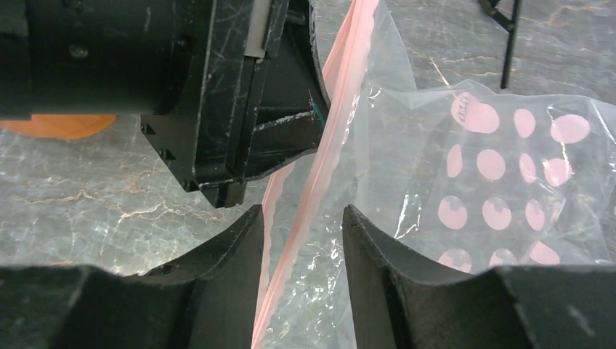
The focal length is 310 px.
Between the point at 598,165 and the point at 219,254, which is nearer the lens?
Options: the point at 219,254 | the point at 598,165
the point at 219,254

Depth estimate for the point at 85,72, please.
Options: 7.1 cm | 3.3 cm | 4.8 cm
7.1 cm

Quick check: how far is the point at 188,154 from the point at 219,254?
3.0 cm

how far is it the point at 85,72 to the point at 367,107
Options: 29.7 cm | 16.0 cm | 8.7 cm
29.7 cm

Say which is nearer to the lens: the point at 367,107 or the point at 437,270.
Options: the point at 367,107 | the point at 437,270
the point at 437,270

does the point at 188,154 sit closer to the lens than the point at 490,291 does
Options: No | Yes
No

